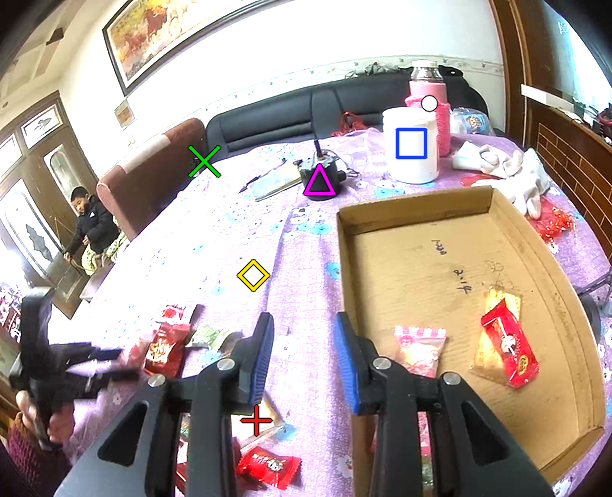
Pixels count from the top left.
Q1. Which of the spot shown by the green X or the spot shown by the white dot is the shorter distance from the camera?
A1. the spot shown by the white dot

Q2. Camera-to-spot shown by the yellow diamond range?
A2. 27.5 centimeters

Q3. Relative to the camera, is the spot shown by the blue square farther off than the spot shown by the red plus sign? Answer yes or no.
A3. yes

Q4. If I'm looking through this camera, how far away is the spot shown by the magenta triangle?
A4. 33.0 centimeters

